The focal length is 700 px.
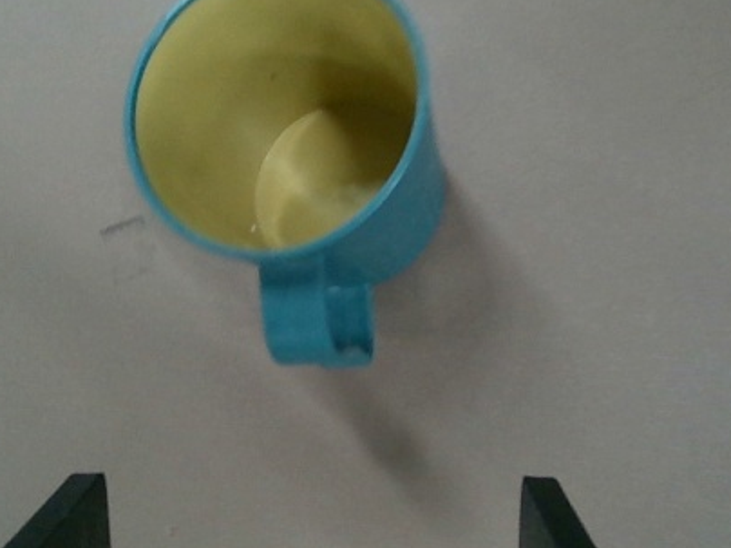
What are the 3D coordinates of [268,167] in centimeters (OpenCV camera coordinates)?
(-3.8, -4.2, 27.5)

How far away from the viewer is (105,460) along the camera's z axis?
0.895ft

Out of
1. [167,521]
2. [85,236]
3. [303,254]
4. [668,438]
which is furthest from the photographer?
[85,236]

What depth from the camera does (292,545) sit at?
0.255m

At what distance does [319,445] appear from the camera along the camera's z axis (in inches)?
10.19

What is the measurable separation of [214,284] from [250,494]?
81mm

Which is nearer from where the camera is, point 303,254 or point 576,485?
point 303,254

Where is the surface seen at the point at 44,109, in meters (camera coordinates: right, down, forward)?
(-0.141, -0.072, 0.302)

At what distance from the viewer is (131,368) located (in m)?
0.277

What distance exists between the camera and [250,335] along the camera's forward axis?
0.886 ft

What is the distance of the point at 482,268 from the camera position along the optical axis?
25.8 centimetres

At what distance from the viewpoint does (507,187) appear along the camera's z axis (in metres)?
0.261

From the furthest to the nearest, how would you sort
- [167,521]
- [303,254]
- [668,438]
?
1. [167,521]
2. [668,438]
3. [303,254]

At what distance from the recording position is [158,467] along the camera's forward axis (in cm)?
26.9

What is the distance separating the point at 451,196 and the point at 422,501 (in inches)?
4.38

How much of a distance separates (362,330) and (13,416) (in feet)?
0.533

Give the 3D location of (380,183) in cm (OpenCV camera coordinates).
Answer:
(0.6, -3.5, 26.7)

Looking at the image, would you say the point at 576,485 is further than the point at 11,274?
No

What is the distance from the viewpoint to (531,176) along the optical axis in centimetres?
26.0

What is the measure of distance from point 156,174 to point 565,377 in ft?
0.500

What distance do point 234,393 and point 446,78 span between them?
0.480 feet

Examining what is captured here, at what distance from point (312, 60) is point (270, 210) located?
0.209 ft
